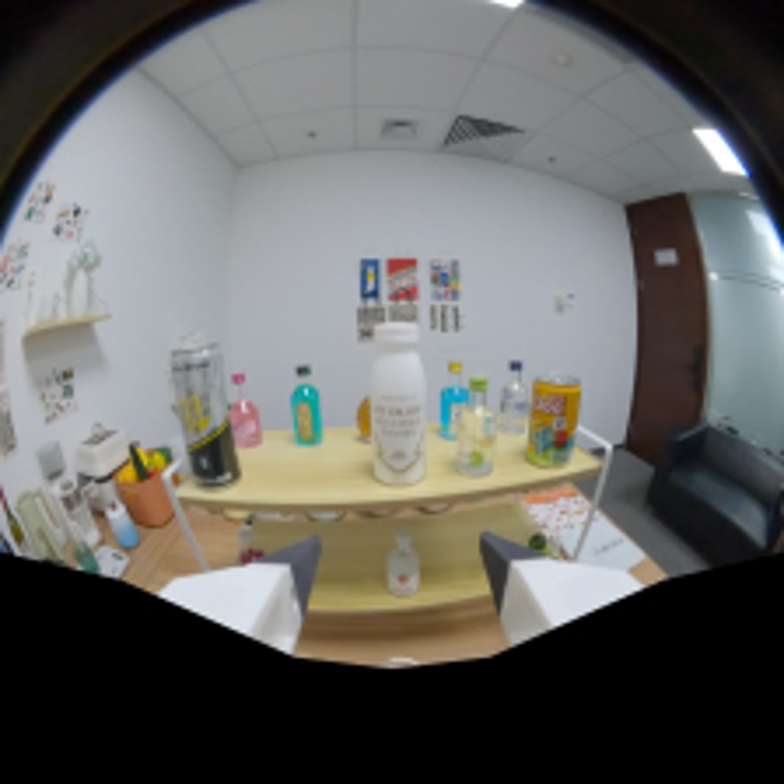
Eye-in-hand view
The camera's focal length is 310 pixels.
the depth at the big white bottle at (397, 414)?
Around 10.4 in.
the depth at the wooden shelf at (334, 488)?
Around 11.1 in.
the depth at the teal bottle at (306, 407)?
Around 14.5 in.
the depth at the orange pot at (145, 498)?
Around 21.9 in.
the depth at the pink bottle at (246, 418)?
Around 14.4 in.
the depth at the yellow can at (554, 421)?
Around 10.9 in.
